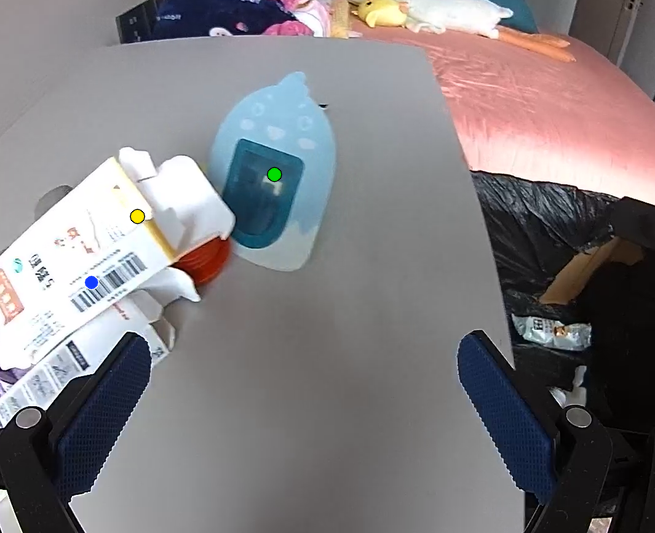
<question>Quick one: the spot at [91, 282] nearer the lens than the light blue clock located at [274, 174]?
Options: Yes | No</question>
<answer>Yes</answer>
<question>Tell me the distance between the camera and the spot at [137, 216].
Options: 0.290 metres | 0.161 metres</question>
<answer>0.161 metres</answer>
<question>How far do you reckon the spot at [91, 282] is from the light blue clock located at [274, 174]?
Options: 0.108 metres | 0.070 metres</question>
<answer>0.108 metres</answer>
